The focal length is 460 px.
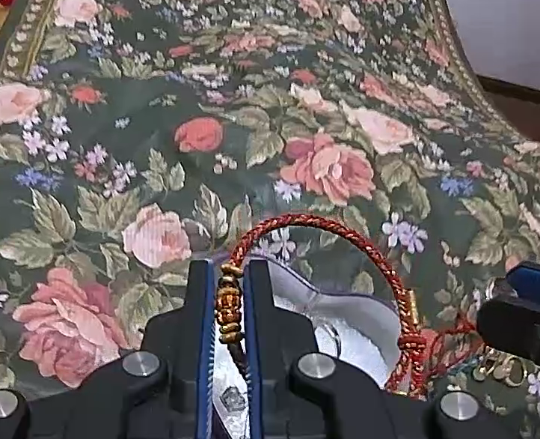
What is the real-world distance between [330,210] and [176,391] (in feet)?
0.591

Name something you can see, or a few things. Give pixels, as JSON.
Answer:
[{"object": "red braided bracelet", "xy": [310, 228]}]

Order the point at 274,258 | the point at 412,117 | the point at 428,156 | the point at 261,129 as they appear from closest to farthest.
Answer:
1. the point at 274,258
2. the point at 261,129
3. the point at 428,156
4. the point at 412,117

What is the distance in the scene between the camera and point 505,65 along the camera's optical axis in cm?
192.7

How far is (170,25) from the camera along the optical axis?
20.36 inches

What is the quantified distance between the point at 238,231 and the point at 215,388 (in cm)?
9.3

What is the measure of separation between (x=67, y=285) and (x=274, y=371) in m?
0.143

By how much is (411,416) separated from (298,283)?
127 mm

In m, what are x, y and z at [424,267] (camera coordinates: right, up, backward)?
(0.087, -0.028, -0.248)

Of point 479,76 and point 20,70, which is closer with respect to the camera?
point 20,70

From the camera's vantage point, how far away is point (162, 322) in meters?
0.097

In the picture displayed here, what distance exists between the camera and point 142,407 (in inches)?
2.98

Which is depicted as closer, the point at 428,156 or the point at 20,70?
the point at 428,156

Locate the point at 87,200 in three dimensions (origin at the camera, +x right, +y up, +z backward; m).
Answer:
(-0.097, 0.009, -0.232)

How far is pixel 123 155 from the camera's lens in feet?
0.837

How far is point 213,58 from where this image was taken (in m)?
0.449

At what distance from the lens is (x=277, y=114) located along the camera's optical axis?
29.1cm

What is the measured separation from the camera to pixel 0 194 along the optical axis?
8.34 inches
